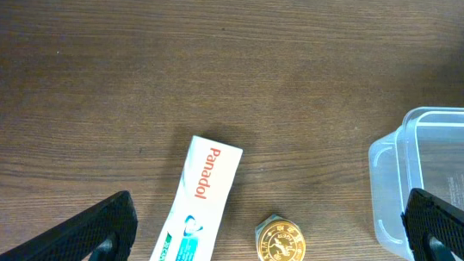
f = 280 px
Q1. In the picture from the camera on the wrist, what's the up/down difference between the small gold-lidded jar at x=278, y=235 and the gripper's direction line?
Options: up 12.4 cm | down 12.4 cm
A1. down 12.4 cm

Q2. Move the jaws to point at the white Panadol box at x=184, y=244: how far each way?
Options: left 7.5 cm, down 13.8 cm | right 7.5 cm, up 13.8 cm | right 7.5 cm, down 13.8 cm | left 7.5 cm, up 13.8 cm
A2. left 7.5 cm, down 13.8 cm

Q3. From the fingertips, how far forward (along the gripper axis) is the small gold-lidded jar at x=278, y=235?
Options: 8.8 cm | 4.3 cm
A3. 8.8 cm

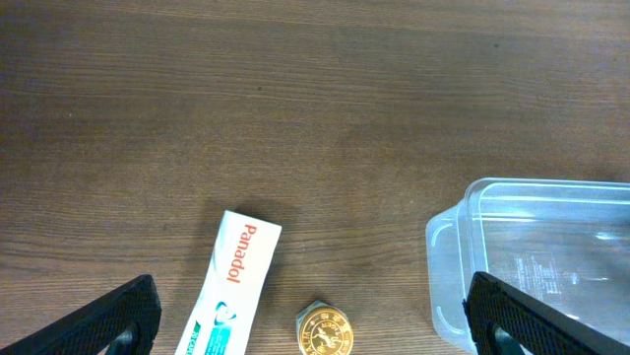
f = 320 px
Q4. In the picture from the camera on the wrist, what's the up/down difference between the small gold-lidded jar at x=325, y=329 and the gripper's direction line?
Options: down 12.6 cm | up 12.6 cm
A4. down 12.6 cm

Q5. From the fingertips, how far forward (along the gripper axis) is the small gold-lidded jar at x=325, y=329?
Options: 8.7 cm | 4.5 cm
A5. 8.7 cm

